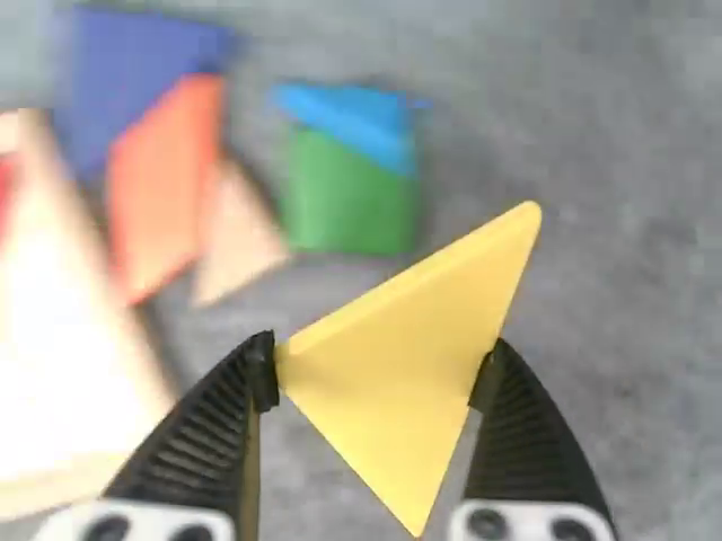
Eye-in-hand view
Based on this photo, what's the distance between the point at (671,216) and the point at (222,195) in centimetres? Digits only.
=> 13.2
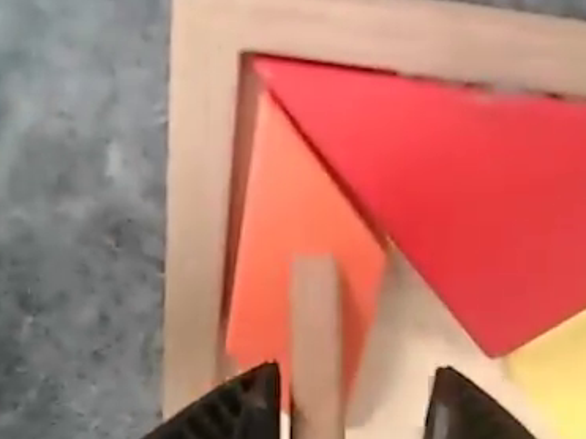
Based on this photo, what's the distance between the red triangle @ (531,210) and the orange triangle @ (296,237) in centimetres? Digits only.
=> 3.9
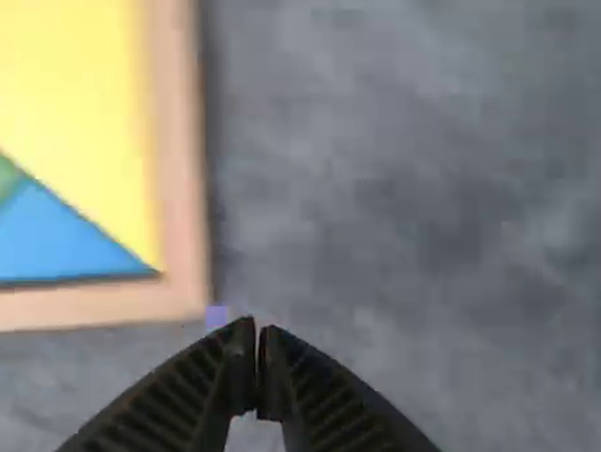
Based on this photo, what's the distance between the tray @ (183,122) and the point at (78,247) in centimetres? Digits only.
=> 3.8
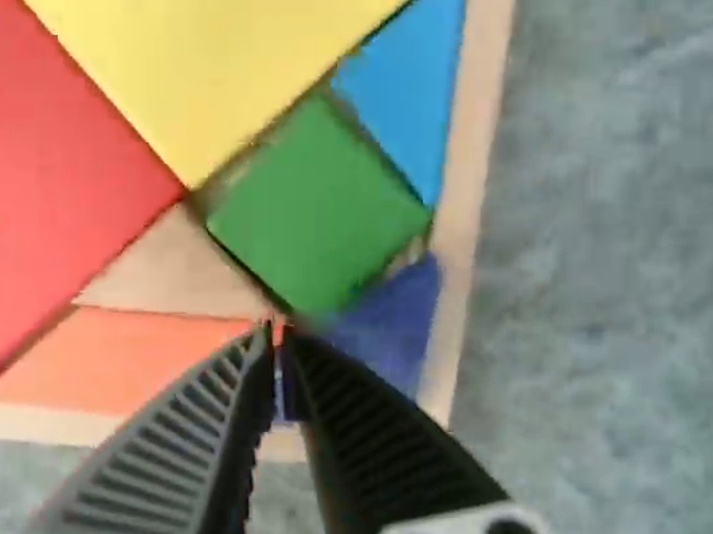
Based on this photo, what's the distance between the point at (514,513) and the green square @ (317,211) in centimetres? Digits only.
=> 7.1
